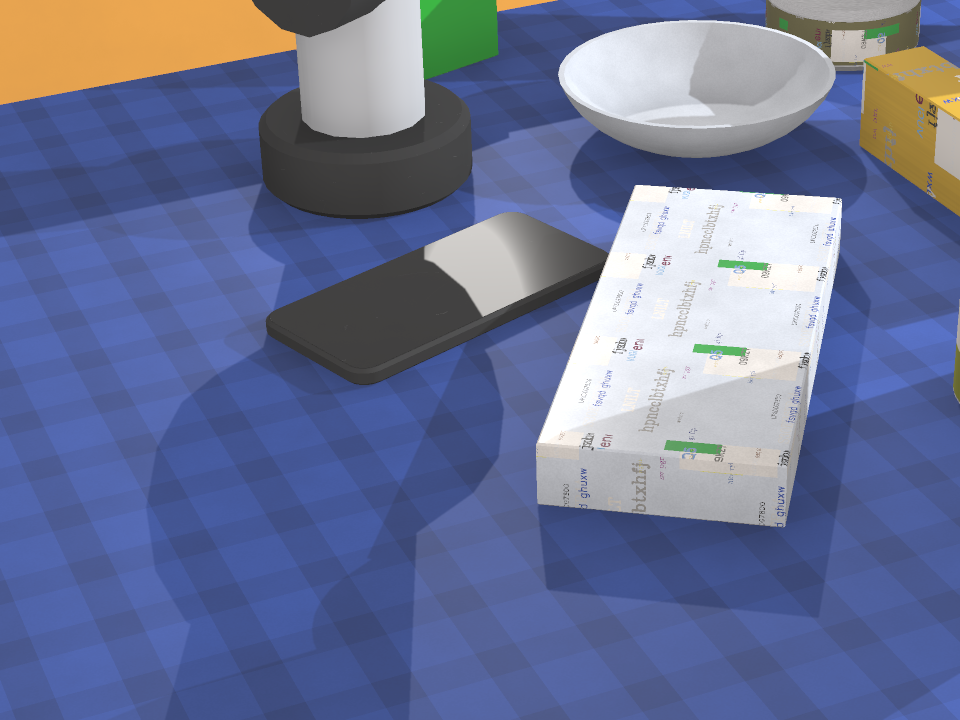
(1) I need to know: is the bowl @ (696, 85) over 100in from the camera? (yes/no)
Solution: No.
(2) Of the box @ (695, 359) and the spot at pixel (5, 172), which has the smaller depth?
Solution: box @ (695, 359)
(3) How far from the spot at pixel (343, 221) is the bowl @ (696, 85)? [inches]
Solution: 9.0
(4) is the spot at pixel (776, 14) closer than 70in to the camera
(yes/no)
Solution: Yes.
